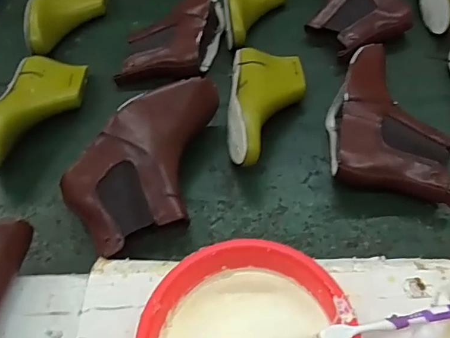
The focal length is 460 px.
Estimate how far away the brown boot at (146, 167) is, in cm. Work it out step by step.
Opposite edges: (59, 186), (218, 105)
Actual size ≈ 23.7 cm
Size in the image = √((218 - 59)² + (186 - 105)²) = 178 px
Depth = focal length · actual size / size in the image = 460 · 23.7 / 178 = 61.2 cm
